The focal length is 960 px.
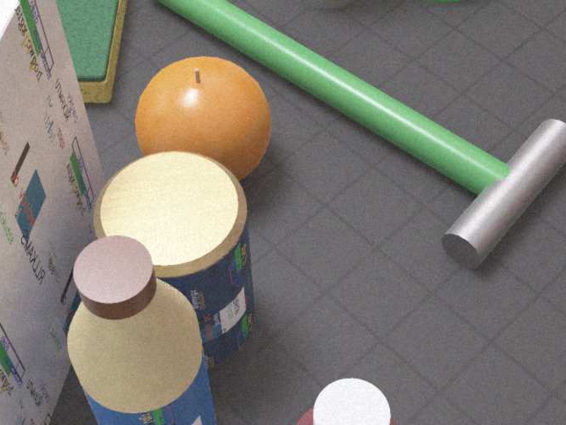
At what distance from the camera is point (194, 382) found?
1.366ft

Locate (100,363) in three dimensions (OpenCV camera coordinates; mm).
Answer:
(-73, 61, 384)

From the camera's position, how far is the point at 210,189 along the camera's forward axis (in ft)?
1.528

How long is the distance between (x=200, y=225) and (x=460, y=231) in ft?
0.560

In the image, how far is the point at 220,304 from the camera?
479mm

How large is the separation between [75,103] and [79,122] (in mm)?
13

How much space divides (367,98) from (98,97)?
0.178 meters

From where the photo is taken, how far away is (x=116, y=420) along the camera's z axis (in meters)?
0.415

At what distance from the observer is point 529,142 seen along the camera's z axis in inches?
23.21

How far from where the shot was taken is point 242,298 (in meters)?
0.499

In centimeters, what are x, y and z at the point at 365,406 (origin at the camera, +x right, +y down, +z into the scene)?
(3.3, 7.6, 37.8)

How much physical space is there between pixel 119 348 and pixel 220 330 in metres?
0.127

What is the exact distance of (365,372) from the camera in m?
0.530

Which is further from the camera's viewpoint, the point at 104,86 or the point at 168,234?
the point at 104,86

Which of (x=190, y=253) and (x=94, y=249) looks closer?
(x=94, y=249)

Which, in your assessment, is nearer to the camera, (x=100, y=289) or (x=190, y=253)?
(x=100, y=289)

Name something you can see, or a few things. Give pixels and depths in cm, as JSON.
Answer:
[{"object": "bottle", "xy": [136, 341], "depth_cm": 37.7}, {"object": "hammer", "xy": [404, 129], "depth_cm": 59.8}, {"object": "can", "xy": [189, 239], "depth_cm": 44.9}]

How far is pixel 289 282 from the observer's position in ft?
1.846
